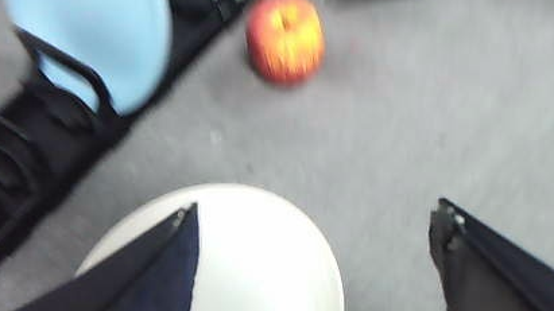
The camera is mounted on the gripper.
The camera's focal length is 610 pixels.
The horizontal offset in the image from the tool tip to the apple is 2.8 centimetres to the left.
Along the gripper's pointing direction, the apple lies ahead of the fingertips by 40.7 centimetres.
